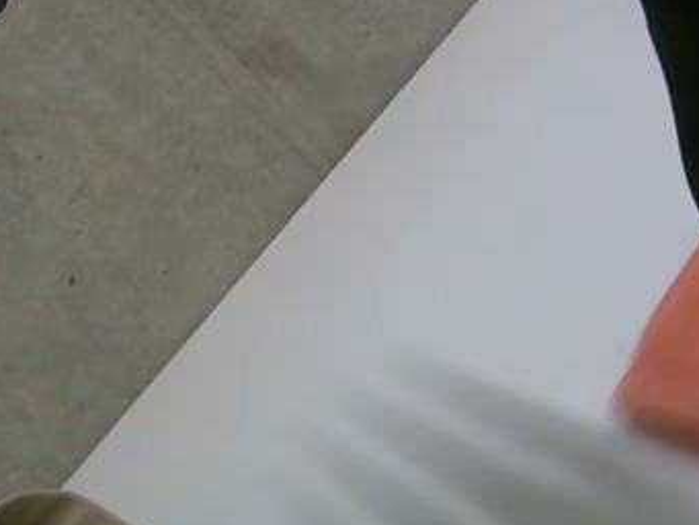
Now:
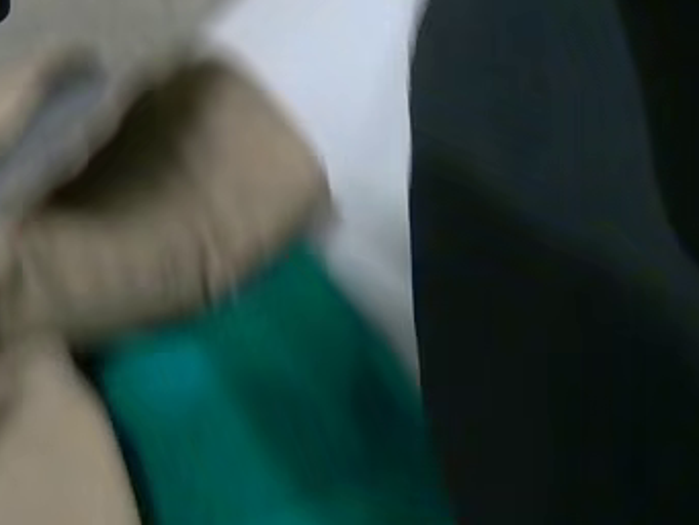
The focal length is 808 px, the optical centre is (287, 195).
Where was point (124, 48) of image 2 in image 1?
[97, 368]
